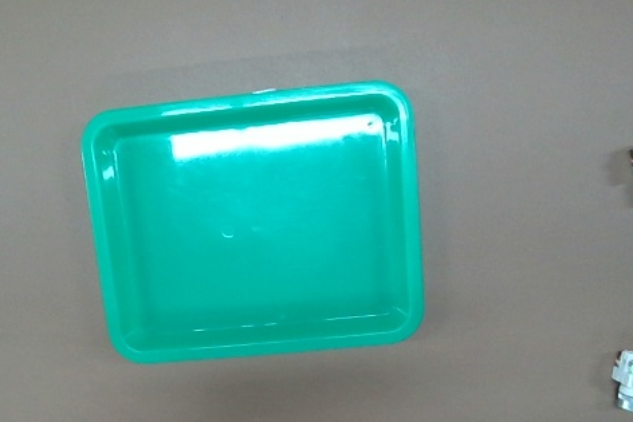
how wide would u say the green tray is
Tell me briefly.
=> It measures about 33.1 centimetres.
i need the depth for the green tray
Tell me briefly.
=> About 55.8 centimetres.
